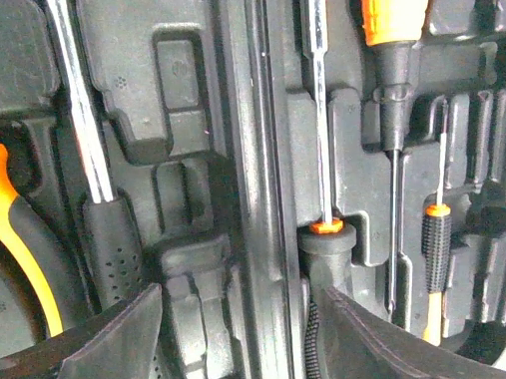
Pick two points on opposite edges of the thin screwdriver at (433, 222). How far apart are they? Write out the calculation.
Actual size: about 1.3 cm
Edge pixels: (423, 222), (450, 222)
Size in the image = 450 - 423 = 27 px
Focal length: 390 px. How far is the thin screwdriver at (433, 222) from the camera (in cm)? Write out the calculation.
Depth = focal length * actual size / size in the image = 390 * 1.3 / 27 = 18.8 cm
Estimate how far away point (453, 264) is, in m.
0.20
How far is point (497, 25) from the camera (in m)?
0.17
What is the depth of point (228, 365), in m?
0.17
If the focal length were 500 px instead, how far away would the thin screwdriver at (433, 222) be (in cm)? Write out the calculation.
Depth = focal length * actual size / size in the image = 500 * 1.3 / 27 = 24.1 cm
